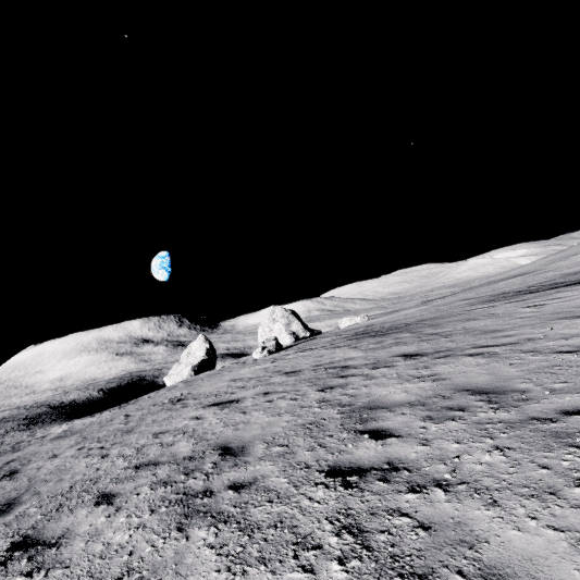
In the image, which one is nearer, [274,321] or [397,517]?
[397,517]

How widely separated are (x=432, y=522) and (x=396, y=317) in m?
24.5

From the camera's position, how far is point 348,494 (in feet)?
11.4

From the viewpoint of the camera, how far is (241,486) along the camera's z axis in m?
4.13

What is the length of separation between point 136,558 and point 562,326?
31.4 feet

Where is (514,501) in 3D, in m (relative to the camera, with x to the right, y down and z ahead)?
(1.87, 1.79, 2.86)

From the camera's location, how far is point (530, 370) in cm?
587

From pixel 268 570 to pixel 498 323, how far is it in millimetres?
10700

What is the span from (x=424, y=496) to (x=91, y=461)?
7.19m

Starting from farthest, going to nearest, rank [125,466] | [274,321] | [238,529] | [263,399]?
[274,321]
[263,399]
[125,466]
[238,529]

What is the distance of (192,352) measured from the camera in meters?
44.2

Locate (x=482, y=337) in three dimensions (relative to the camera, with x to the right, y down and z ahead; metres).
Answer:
(5.07, 1.35, 9.35)

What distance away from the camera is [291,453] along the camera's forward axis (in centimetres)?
481

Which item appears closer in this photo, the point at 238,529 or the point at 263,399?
the point at 238,529

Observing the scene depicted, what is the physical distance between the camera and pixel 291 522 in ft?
10.6

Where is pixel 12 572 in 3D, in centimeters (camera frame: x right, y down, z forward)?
(-304, 312, 347)

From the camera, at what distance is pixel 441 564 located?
2.39m

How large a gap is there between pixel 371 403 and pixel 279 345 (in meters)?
20.5

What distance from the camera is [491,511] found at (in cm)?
280

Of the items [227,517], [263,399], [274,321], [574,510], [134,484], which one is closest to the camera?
[574,510]

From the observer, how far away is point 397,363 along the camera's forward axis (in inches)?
344

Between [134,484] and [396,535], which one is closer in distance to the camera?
[396,535]

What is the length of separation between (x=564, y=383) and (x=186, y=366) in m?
41.7
